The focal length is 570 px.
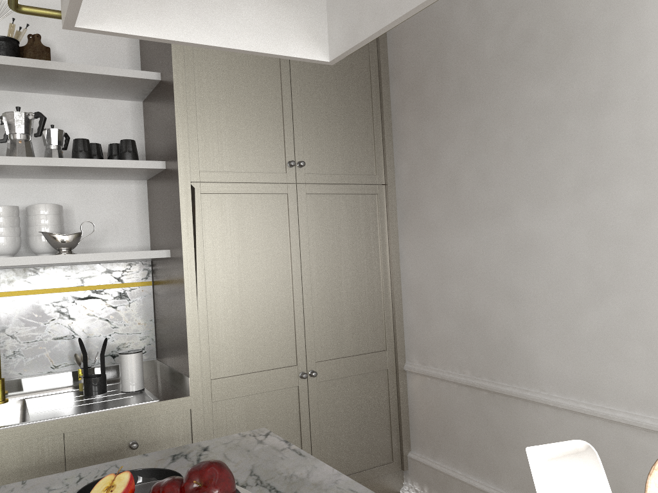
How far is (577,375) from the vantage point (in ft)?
6.32

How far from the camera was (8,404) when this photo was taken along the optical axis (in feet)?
7.55

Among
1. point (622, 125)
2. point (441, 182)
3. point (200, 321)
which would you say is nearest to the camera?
point (622, 125)

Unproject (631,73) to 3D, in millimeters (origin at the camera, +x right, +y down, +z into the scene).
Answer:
(912, -522, 1718)

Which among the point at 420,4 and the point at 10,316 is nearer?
the point at 420,4

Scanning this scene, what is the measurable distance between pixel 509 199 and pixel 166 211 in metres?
1.39

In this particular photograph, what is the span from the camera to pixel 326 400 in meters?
2.55

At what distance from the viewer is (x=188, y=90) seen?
7.48 ft

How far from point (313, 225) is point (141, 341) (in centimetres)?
96

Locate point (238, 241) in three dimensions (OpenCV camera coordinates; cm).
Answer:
(-38, -2, 237)

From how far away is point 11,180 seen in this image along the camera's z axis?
7.90 feet

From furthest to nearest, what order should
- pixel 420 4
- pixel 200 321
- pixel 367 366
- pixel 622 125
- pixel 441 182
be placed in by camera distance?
pixel 367 366
pixel 441 182
pixel 200 321
pixel 622 125
pixel 420 4

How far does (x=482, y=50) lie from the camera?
223 centimetres

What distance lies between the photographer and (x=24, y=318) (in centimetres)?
240

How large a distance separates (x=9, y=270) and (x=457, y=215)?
6.20 ft

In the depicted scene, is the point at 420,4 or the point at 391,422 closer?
the point at 420,4

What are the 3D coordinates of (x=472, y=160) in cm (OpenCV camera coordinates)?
(58, -35, 230)

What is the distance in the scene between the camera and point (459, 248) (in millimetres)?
2391

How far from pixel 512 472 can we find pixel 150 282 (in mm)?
1759

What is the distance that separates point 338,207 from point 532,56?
1.03m

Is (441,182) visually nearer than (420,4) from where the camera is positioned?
No

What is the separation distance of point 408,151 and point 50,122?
1.60 meters

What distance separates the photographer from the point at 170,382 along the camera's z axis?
8.08 ft
